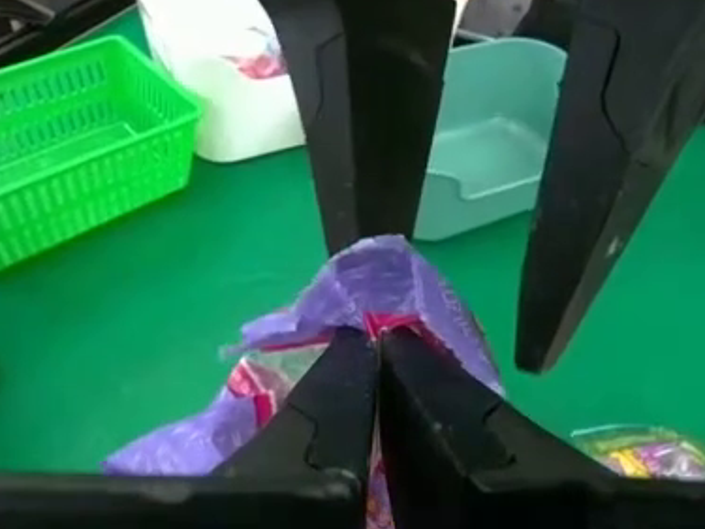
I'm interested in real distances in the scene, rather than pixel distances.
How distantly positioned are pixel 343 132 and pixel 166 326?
0.21 m

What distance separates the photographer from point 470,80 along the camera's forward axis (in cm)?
39.7

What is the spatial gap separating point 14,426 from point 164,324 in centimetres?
8.0

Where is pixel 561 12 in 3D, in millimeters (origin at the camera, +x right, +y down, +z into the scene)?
(156, -190, 470)

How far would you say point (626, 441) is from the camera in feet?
0.81

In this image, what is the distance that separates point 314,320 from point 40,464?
19.7cm

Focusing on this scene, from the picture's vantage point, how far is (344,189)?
112 millimetres

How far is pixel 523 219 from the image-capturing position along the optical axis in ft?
1.21

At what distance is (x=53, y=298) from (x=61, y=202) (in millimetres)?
50

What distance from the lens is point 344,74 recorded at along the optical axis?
0.353ft

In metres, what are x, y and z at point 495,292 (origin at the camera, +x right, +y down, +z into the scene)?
(0.073, 0.015, 0.327)

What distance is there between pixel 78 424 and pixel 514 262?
0.23 m

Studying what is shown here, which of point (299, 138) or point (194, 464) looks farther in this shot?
point (299, 138)

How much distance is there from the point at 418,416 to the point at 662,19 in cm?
5.9

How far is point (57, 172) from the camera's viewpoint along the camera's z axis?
11.20 inches

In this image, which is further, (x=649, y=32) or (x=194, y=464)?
(x=194, y=464)

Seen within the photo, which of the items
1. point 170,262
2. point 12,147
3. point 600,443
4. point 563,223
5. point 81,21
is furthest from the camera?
point 81,21

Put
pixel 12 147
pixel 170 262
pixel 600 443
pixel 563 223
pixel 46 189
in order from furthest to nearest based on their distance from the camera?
pixel 12 147 > pixel 170 262 > pixel 46 189 > pixel 600 443 > pixel 563 223

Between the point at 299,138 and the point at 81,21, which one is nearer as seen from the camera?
the point at 299,138

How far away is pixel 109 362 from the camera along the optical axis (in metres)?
0.28

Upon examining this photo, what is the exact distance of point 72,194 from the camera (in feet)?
0.99

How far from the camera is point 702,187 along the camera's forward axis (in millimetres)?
401

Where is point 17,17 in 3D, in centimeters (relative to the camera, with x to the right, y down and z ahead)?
(-27.1, -20.0, 46.2)
